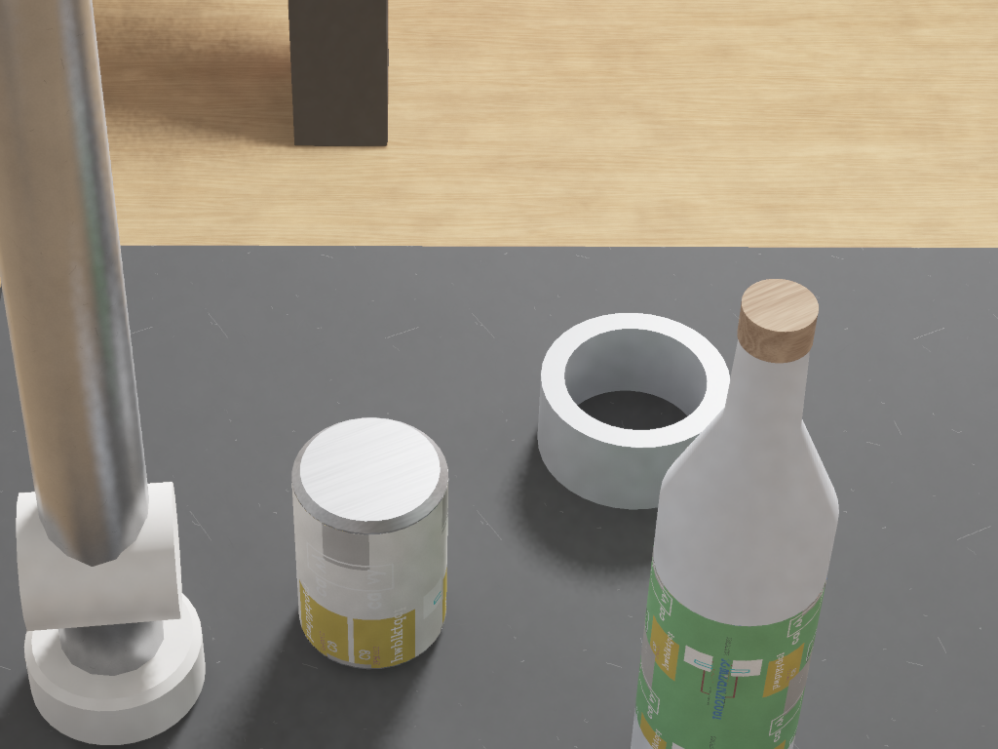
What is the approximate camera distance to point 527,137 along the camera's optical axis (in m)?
2.56

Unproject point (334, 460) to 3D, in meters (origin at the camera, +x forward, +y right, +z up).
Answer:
(1.090, -0.078, -0.041)

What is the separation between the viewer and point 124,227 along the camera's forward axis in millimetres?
2439

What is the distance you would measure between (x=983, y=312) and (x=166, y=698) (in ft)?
1.76

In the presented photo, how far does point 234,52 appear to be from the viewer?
2.66 m

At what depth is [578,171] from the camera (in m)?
2.52

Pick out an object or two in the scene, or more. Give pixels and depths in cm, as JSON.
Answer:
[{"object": "can", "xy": [370, 541], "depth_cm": 106.8}]

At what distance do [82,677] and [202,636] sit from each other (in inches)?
2.44

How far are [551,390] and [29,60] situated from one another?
1.414 ft

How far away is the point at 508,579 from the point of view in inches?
46.63

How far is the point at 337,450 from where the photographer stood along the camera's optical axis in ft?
3.59

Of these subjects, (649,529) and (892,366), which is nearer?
(649,529)

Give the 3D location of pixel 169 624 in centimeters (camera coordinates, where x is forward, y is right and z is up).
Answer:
(111.3, -15.9, -12.1)

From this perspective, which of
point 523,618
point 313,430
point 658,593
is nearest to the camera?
point 658,593

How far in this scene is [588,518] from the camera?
3.988 ft

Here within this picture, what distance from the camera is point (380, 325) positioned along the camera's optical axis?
131.4cm

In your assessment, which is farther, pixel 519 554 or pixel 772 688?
pixel 519 554

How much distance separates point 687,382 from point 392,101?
1399 millimetres
